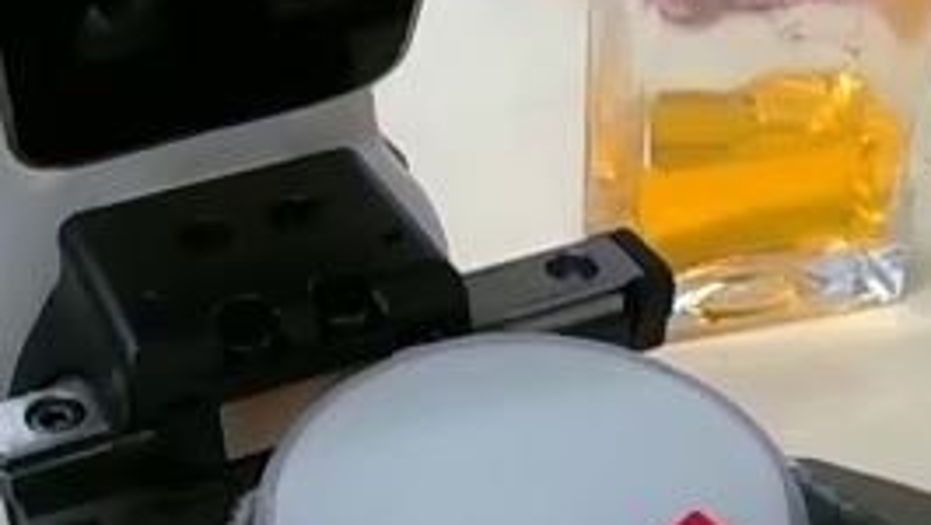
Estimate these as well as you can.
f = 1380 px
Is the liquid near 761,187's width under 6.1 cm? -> No.
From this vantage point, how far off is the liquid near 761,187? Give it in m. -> 0.403 m.
